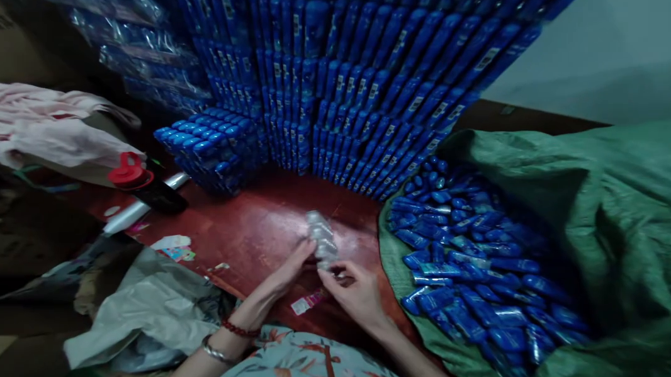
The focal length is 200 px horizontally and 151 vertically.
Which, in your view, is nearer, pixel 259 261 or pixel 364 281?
pixel 364 281

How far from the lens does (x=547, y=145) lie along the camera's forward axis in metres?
0.401

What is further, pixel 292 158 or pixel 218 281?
pixel 292 158

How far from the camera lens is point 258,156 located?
1.789 ft

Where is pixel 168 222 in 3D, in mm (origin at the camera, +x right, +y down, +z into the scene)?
(-403, 109, 428)

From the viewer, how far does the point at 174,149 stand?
353 mm

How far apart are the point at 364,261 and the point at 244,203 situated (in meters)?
0.346

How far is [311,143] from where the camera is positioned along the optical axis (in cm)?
48.3

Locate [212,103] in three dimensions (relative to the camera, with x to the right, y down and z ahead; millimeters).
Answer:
(-282, -256, 437)

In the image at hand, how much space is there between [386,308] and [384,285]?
0.052 metres

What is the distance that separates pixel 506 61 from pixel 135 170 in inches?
22.19

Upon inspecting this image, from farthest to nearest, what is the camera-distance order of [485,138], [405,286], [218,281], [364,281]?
[485,138] > [405,286] > [218,281] > [364,281]

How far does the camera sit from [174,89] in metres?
0.407

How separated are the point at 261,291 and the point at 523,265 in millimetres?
484

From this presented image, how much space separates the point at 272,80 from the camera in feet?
1.196

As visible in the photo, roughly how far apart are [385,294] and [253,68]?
2.009 ft

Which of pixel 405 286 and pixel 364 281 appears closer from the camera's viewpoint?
pixel 364 281

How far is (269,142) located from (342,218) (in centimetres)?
32.5

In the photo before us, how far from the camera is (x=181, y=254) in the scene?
0.382 metres

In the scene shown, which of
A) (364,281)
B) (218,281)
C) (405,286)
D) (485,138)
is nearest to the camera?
(364,281)

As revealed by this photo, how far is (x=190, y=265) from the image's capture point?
1.222 ft

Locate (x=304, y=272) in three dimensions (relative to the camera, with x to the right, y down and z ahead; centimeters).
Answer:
(-6.2, 22.4, 38.1)

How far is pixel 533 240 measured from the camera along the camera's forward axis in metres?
0.445
